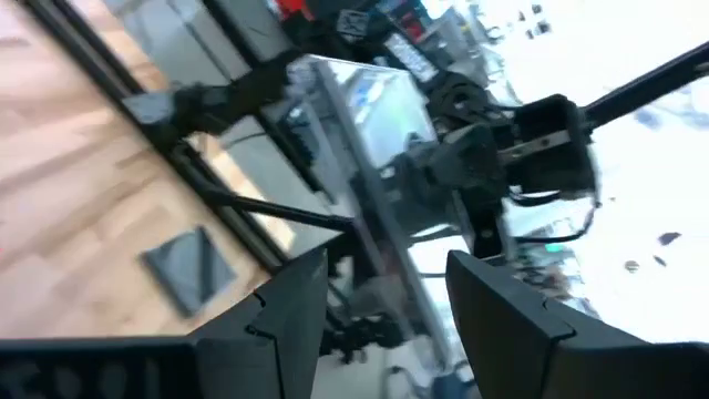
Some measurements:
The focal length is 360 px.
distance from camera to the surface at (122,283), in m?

About 0.492 metres

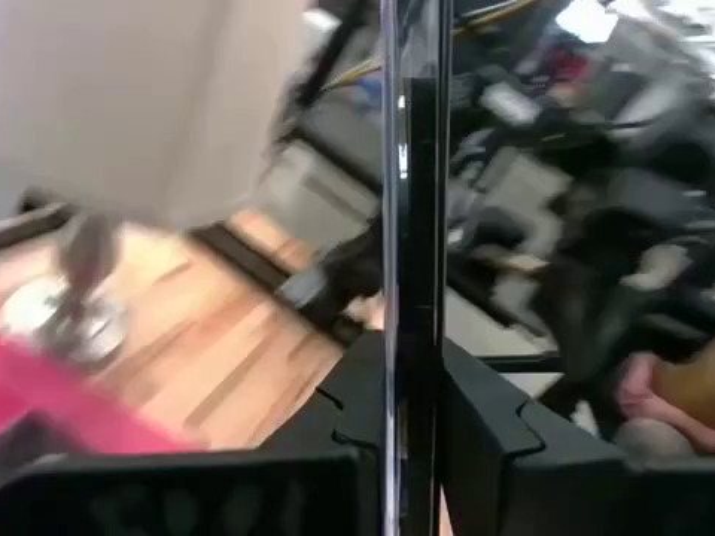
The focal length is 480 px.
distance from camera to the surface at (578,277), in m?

About 0.325 metres

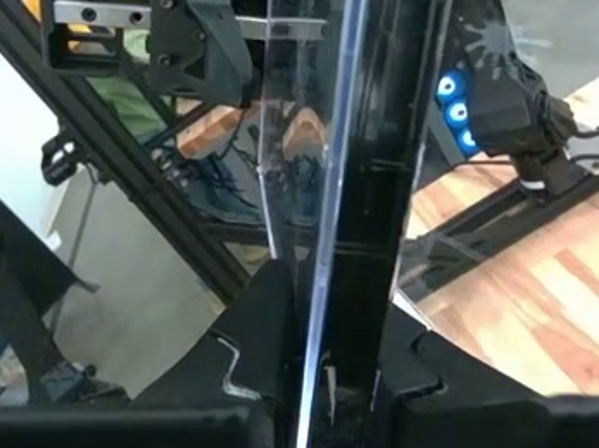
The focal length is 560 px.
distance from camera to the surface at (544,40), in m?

About 2.571 metres

